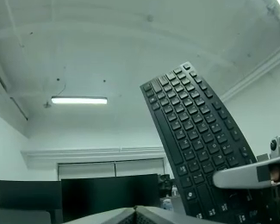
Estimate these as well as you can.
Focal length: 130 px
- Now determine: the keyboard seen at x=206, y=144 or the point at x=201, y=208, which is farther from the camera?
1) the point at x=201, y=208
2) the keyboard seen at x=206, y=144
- 2
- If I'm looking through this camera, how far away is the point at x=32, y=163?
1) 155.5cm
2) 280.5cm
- 2
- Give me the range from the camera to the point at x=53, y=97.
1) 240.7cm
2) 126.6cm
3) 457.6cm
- 1
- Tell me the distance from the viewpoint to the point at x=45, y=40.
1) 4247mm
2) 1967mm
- 2
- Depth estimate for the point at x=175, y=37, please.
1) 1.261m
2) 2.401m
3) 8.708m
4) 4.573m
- 2
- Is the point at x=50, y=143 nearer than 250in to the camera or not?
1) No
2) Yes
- 2
